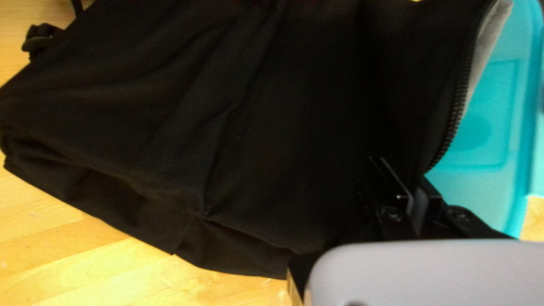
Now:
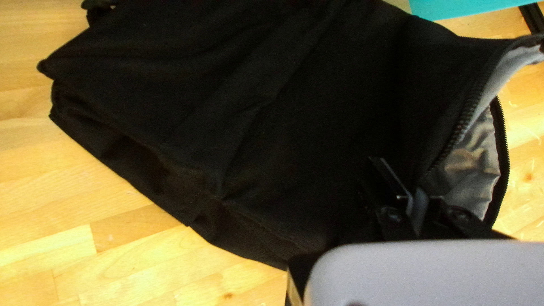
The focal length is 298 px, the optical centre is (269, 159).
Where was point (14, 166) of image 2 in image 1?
out of view
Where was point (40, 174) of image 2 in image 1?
out of view
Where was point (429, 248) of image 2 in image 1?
on the gripper
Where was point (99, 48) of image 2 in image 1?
moved
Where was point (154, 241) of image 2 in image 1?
[57, 269]
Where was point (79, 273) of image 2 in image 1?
out of view
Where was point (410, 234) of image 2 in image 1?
on the gripper
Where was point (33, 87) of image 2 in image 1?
out of view
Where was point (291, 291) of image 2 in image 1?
on the gripper
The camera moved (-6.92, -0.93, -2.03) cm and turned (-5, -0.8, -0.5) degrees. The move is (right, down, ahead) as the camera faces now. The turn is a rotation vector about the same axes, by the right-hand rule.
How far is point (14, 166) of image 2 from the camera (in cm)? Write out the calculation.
Match in image 1: out of view, so can't triangulate
Depth by eye ≈ 26.5 cm
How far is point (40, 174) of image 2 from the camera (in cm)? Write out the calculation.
Match in image 1: out of view, so can't triangulate
Depth by eye ≈ 27.0 cm
